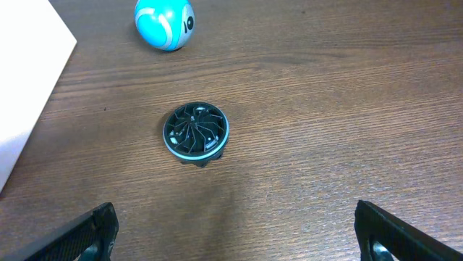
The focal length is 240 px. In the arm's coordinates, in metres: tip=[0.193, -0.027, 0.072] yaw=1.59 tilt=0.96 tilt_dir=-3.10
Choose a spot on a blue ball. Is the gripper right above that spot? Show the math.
Blue ball: pixel (164, 17)
Spot straight below the gripper: (231, 238)
Error right in the picture ≈ -0.064 m
Error up in the picture ≈ 0.182 m
Picture right, in the arm's axes = (cos(yaw), sin(yaw)) = (cos(1.59), sin(1.59)) = (-0.019, 1.000)
Picture up, in the arm's axes = (-sin(yaw), cos(yaw)) = (-1.000, -0.019)
Move = error right * picture right + error up * picture up = -0.064 * (-0.019, 1.000) + 0.182 * (-1.000, -0.019) = (-0.181, -0.067) m
Target = tip + move = (0.193, -0.027) + (-0.181, -0.067) = (0.012, -0.094) m
Length of the move = sqrt((-0.181)^2 + (-0.067)^2) = 0.193 m
Lined up (within 0.02 m)? 0.193 >= 0.02, so no
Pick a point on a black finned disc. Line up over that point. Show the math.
Black finned disc: pixel (195, 134)
Spot straight below the gripper: (231, 238)
Error right in the picture ≈ -0.029 m
Error up in the picture ≈ 0.072 m
Picture right, in the arm's axes = (cos(yaw), sin(yaw)) = (cos(1.59), sin(1.59)) = (-0.019, 1.000)
Picture up, in the arm's axes = (-sin(yaw), cos(yaw)) = (-1.000, -0.019)
Move = error right * picture right + error up * picture up = -0.029 * (-0.019, 1.000) + 0.072 * (-1.000, -0.019) = (-0.071, -0.030) m
Target = tip + move = (0.193, -0.027) + (-0.071, -0.030) = (0.122, -0.057) m
Length of the move = sqrt((-0.071)^2 + (-0.030)^2) = 0.077 m
Lined up to begin with (within 0.02 m)? 0.077 >= 0.02, so no
